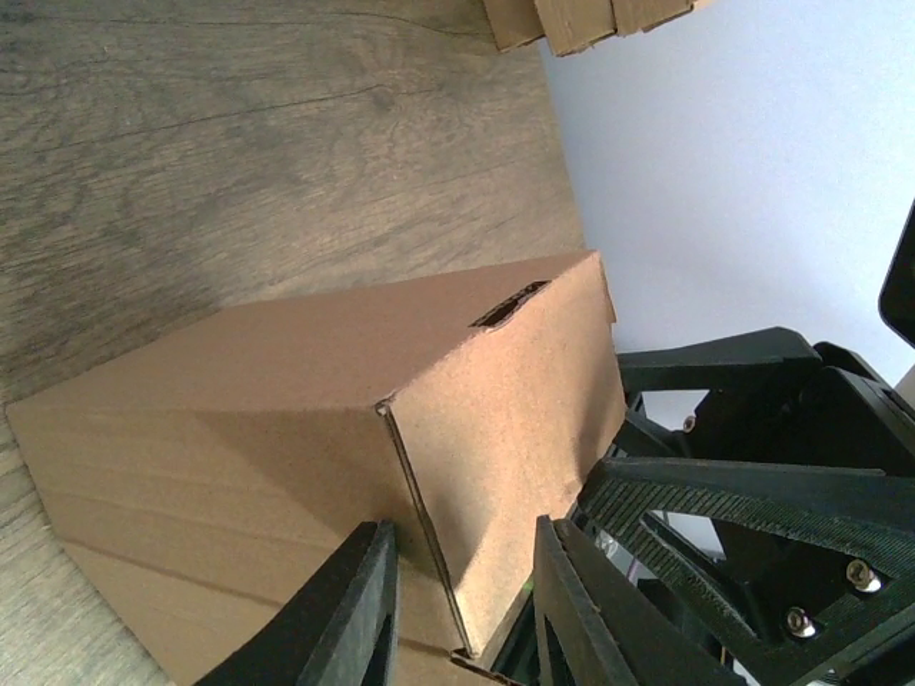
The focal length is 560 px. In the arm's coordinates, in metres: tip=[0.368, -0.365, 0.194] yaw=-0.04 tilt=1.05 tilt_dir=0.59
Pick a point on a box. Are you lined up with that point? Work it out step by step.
Box: pixel (446, 406)
Where the gripper would land if lowered vertically: (466, 551)
Gap right in the picture ≈ -0.005 m
Gap up in the picture ≈ 0.025 m
Picture right, in the arm's axes = (cos(yaw), sin(yaw)) = (cos(-0.04), sin(-0.04)) = (0.999, -0.040)
Picture up, in the arm's axes = (-sin(yaw), cos(yaw)) = (0.040, 0.999)
Move = gap right × picture right + gap up × picture up = -0.005 × (0.999, -0.040) + 0.025 × (0.040, 0.999) = (-0.004, 0.025) m
New position = tip + move = (0.368, -0.365) + (-0.004, 0.025) = (0.364, -0.340) m
Distance to move = √((-0.004)² + 0.025²) = 0.025 m
Lined up (within 0.02 m)? 0.025 ≥ 0.02, so no
